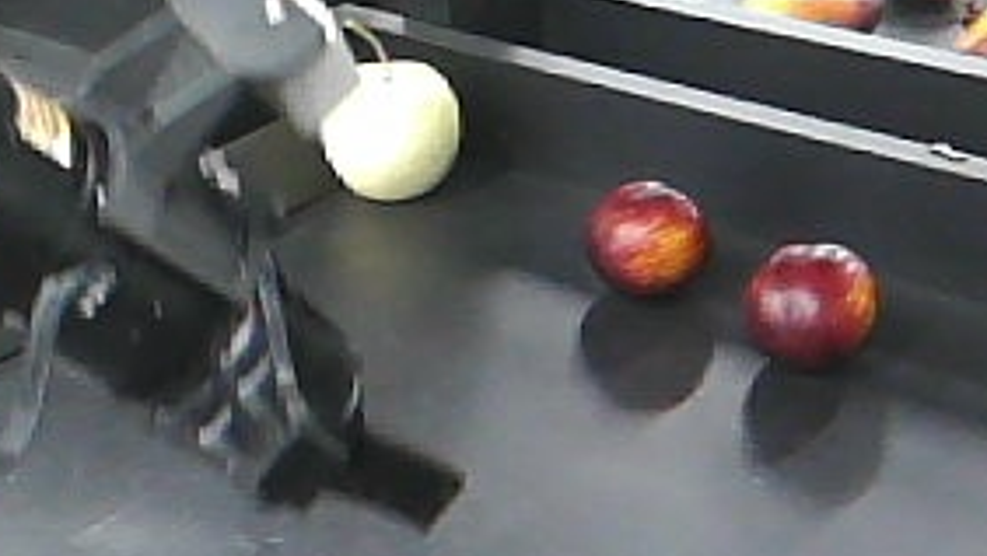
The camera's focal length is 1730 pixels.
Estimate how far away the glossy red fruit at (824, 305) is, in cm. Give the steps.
Actual span ≈ 6.0 cm
Edges: (747, 305), (876, 305)
Span in pixels = 876 - 747 = 129 px
Depth = focal length * actual span / span in pixels = 1730 * 6.0 / 129 = 80.5 cm
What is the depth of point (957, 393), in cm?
81.2
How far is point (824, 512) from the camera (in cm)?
73.5
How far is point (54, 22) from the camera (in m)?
1.220
